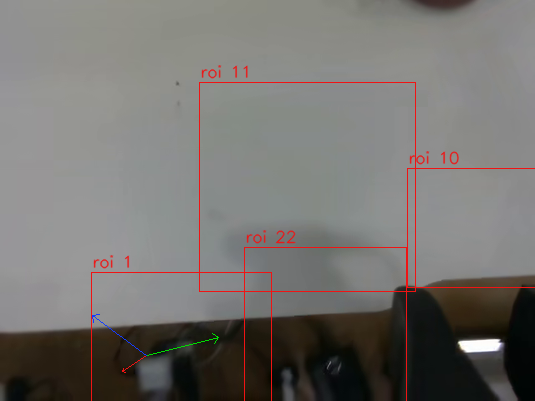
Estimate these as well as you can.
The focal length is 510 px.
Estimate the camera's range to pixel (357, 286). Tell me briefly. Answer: Pixel (357, 286) lies at roughly 47.2 cm from the camera.
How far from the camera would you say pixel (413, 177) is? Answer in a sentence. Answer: From the look of it, pixel (413, 177) is 47.1 cm from the camera.
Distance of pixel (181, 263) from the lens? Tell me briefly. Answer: Pixel (181, 263) has a depth from the camera of 49.2 cm.
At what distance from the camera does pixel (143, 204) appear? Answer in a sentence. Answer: From the viewpoint of this photo, pixel (143, 204) is 49.8 cm away.
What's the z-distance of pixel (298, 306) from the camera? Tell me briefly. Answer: Looking through the camera, pixel (298, 306) is about 47.8 cm away.
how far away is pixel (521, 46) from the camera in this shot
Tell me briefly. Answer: In camera coordinates, pixel (521, 46) has a depth of 46.7 cm.
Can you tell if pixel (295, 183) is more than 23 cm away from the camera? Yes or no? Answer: yes
